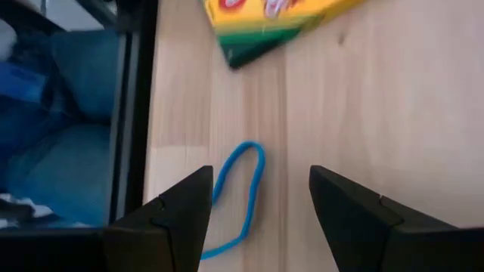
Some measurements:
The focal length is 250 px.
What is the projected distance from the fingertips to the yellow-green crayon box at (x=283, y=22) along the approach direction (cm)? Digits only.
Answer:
5.1
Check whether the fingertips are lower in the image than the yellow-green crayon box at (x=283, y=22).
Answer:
yes
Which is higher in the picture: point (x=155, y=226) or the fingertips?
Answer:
the fingertips
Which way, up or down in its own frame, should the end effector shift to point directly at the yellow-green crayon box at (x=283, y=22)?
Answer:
up
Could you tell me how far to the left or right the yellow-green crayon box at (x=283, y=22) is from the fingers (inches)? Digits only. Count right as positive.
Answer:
+0.5
